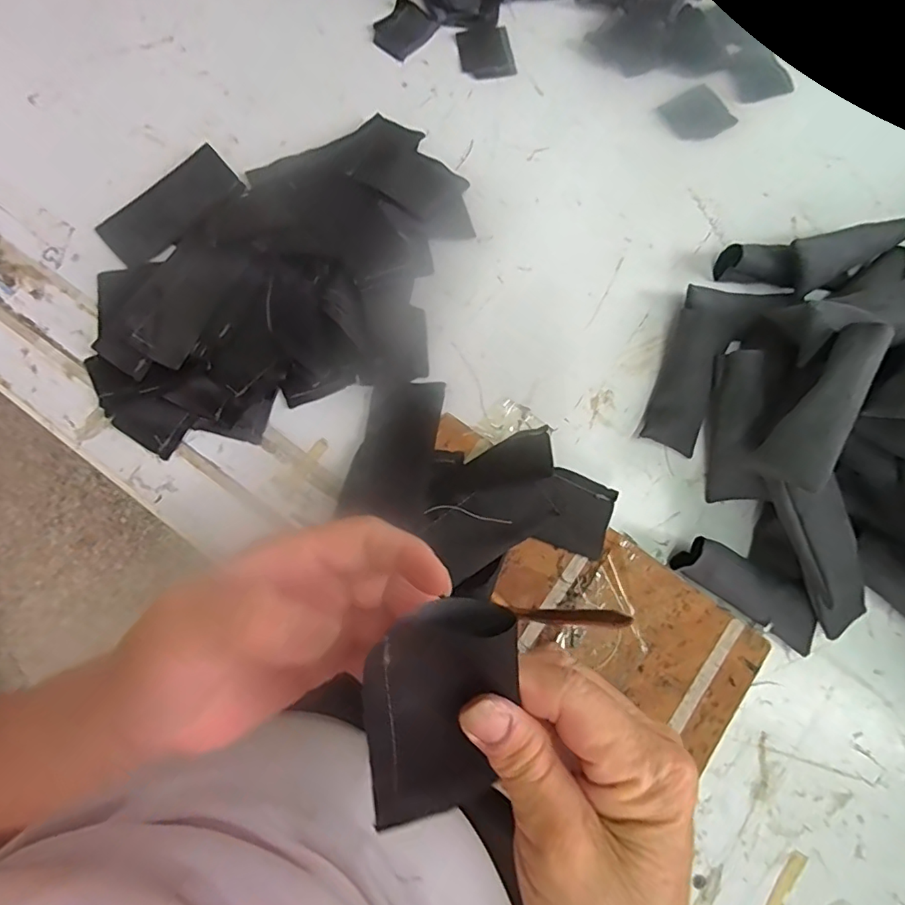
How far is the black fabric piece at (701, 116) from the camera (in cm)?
46.7
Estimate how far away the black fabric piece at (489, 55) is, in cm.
48.1
